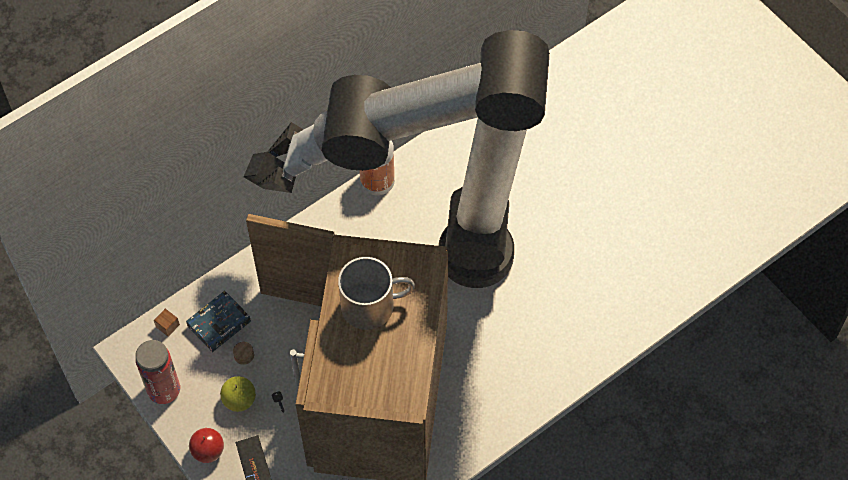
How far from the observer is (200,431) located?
290.8cm

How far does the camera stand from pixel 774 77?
10.905 ft

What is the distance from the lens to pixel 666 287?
10.164 feet

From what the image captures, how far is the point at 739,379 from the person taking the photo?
3948 mm

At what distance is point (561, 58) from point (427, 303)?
2.604 ft

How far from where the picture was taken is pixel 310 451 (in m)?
2.862

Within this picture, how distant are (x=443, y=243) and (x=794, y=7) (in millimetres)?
877

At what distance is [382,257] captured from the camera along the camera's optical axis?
2813 mm

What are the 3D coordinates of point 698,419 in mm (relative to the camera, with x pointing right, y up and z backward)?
(644, -421, -3899)

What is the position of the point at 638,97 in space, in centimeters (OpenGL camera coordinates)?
(42.6, 28.3, -330.2)

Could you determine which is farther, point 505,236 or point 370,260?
point 505,236

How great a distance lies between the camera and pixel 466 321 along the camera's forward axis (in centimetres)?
306.6

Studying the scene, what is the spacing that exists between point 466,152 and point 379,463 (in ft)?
2.294

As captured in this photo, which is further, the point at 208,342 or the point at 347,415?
the point at 208,342

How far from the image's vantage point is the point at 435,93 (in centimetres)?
263.1

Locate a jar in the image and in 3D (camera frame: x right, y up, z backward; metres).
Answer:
(157, 372), at (-0.461, -0.229, -2.871)

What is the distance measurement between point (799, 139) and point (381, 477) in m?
1.073

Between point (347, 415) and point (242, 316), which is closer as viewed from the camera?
point (347, 415)

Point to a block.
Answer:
[261,166]
